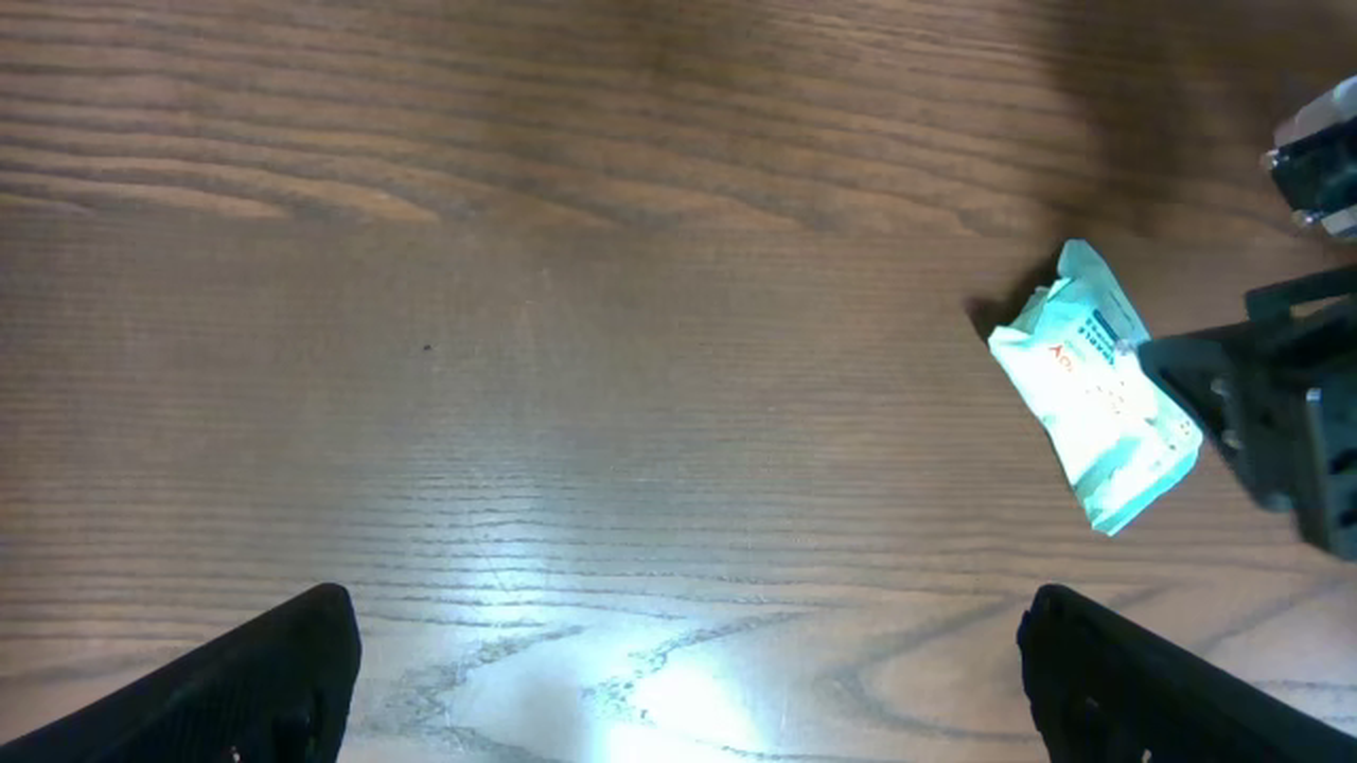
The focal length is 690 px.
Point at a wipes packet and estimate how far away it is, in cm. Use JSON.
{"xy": [1124, 435], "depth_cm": 33.6}
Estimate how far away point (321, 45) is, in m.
0.287
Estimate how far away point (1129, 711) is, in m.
0.070
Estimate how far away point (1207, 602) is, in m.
0.366
